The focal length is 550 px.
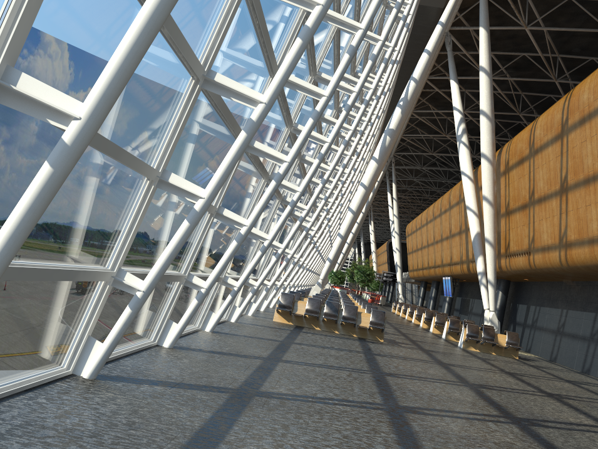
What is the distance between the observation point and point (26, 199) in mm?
2908

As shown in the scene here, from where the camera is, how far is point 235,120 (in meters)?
7.43

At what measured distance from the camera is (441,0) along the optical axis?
971 inches

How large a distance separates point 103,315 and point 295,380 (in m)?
2.80

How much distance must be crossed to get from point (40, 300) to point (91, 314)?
1.12 meters

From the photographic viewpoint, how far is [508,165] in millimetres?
21558

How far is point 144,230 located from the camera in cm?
613

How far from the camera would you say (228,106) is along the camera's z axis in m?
7.17

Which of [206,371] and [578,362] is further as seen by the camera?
[578,362]

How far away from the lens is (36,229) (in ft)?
13.4

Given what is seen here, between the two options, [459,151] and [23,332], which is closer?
[23,332]

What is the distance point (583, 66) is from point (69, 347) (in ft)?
127

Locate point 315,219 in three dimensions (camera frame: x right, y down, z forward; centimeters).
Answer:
(48, -15, 1640)

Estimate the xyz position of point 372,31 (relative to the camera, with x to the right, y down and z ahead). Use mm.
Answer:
(2172, -5629, 16909)

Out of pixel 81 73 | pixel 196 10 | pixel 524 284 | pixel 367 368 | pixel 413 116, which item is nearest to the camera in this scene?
pixel 81 73

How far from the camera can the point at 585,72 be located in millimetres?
37380

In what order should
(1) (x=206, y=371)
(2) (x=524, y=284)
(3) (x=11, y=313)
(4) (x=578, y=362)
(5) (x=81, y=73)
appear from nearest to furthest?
(5) (x=81, y=73), (3) (x=11, y=313), (1) (x=206, y=371), (4) (x=578, y=362), (2) (x=524, y=284)

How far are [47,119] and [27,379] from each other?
9.52 feet

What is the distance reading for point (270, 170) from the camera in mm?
11170

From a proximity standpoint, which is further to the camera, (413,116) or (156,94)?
(413,116)

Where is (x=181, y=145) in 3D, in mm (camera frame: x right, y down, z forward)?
(-1292, -855, 6163)

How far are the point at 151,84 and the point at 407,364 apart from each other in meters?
8.63

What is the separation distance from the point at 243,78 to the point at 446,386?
6086mm
